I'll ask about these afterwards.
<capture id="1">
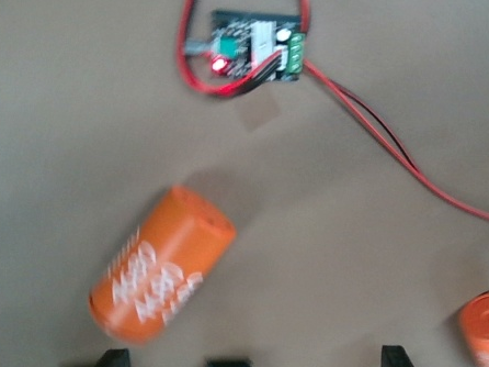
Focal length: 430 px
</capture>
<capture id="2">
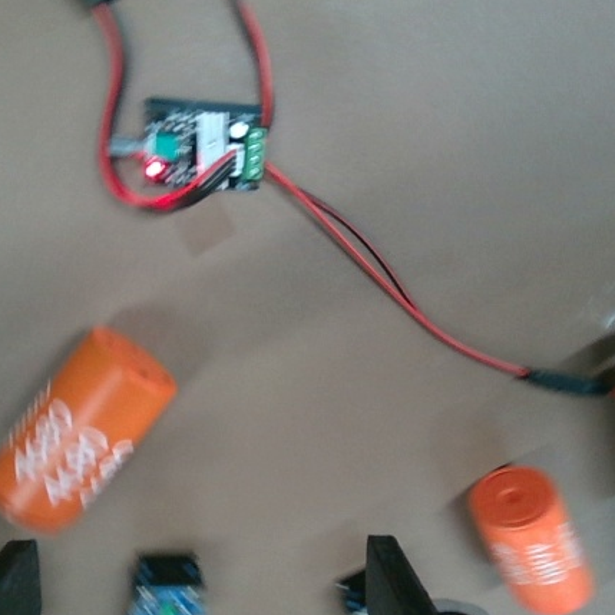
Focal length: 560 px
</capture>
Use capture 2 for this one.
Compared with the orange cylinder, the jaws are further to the right in the image.
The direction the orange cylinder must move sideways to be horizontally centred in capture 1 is right.
